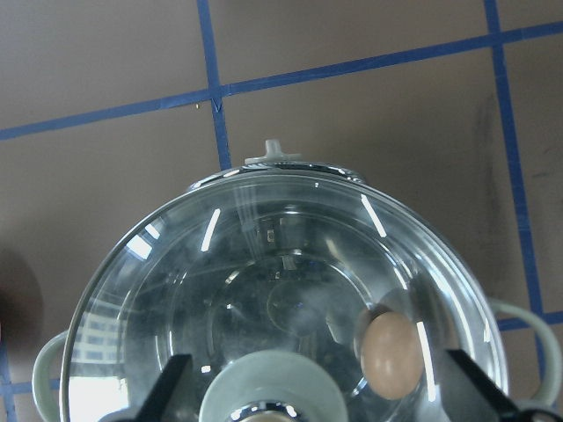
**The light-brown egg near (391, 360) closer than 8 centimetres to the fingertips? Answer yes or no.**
no

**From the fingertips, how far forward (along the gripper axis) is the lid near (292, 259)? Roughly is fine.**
15 centimetres

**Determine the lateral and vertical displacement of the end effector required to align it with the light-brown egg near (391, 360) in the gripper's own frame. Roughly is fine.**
right 6 centimetres / down 5 centimetres

